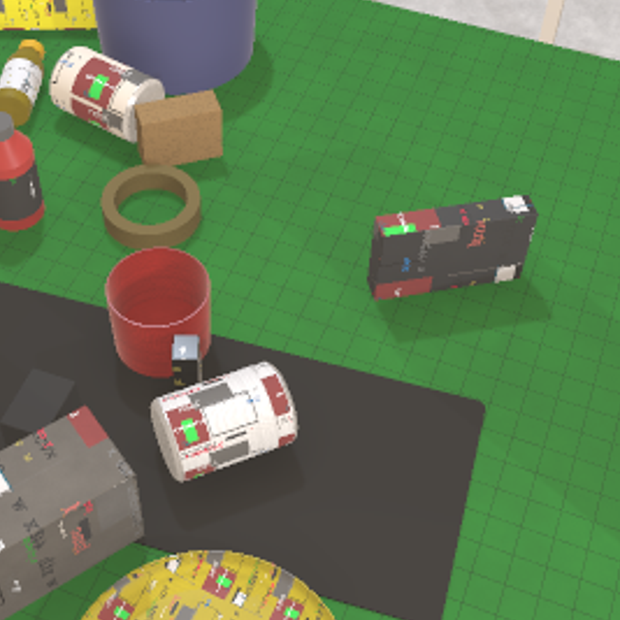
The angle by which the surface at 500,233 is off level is 90 deg.
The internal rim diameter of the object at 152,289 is 9.1 centimeters.
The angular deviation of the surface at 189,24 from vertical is 1 deg.
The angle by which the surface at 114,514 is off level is 90 deg.
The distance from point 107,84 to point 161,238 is 19.3 centimeters.
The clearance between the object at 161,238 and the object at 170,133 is 1.3 centimeters.
